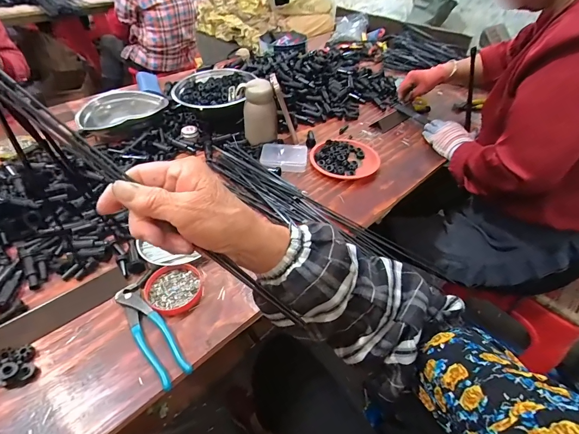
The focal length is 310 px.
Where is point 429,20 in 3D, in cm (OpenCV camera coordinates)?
(101.5, -142.1, 225.7)

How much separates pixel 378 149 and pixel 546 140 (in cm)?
34.6

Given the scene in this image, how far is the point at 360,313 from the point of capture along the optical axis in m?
0.293

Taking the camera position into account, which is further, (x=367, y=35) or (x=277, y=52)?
(x=367, y=35)

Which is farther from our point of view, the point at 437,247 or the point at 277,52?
the point at 277,52

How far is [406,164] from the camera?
2.412 feet

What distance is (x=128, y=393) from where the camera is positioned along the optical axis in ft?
1.251

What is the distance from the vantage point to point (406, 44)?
1.231 metres

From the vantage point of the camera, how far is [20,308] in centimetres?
44.9

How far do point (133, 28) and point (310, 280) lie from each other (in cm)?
198.9

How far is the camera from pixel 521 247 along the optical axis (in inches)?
26.32

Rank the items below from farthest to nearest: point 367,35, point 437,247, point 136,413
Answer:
point 367,35
point 437,247
point 136,413

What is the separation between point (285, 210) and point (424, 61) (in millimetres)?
988

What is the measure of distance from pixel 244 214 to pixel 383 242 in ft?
1.223

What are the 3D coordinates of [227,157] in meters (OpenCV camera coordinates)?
(-0.139, -0.134, 0.700)

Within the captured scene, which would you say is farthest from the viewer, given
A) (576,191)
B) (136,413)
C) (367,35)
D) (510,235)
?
(367,35)

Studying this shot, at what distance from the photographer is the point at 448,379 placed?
0.241 metres

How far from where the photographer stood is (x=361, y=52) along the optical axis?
1.278 metres

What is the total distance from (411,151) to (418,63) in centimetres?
64.8

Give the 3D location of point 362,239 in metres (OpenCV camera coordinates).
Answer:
(0.131, 0.040, 0.563)

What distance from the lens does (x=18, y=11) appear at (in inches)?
70.25

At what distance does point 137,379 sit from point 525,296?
0.875 m

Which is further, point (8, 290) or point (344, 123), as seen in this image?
point (344, 123)
